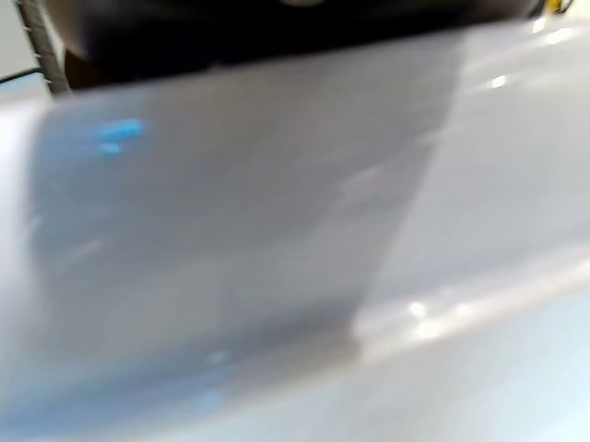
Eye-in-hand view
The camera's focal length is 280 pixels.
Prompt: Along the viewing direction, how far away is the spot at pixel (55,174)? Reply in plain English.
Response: The image puts the spot at pixel (55,174) at a depth of 4.2 inches.

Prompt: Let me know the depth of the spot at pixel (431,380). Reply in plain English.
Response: Along the camera's viewing axis, the spot at pixel (431,380) is 3.4 inches out.

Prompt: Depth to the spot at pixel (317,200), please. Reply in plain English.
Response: The spot at pixel (317,200) appears at a camera distance of 4.0 inches.

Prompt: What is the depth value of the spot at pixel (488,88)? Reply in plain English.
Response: The distance between the lens and the spot at pixel (488,88) is 4.9 inches.

